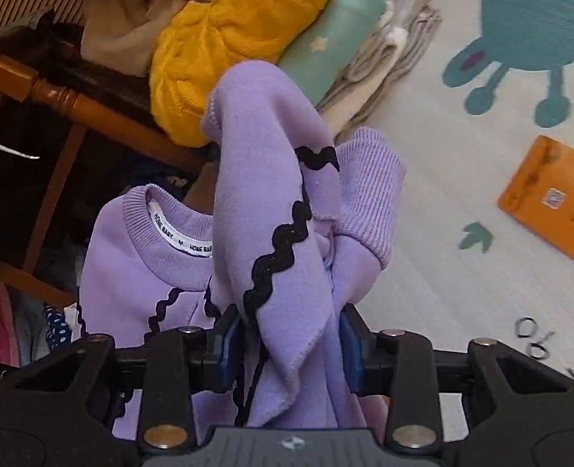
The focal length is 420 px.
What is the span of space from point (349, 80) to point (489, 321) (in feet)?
0.732

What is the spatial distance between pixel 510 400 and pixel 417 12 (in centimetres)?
37.0

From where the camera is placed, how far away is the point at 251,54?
0.297m

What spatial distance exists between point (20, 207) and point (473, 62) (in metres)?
0.662

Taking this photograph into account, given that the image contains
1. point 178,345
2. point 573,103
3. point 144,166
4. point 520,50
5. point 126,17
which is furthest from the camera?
point 144,166

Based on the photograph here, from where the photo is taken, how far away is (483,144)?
0.265 m

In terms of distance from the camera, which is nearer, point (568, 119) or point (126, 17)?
point (568, 119)

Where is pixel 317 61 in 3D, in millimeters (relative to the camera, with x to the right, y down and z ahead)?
(24, -133, 310)

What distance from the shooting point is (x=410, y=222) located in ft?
0.972

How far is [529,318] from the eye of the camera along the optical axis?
20.0 centimetres

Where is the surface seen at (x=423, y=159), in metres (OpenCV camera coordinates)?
(0.104, -0.056, 0.308)

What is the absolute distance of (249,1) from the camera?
27.9cm

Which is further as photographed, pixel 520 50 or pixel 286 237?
pixel 520 50

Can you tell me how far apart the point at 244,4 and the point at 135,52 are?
12.43 inches

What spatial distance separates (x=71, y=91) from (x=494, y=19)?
21.20 inches

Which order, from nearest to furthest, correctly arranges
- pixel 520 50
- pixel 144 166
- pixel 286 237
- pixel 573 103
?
pixel 286 237 < pixel 573 103 < pixel 520 50 < pixel 144 166

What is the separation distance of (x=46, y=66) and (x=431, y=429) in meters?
0.856

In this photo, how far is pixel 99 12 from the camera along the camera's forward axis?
60.6cm

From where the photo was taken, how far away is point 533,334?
0.637 ft

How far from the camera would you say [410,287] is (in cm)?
27.6

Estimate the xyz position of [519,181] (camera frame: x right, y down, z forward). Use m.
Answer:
(0.145, -0.031, 0.234)

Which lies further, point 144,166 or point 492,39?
point 144,166

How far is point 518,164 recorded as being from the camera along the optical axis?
0.779ft
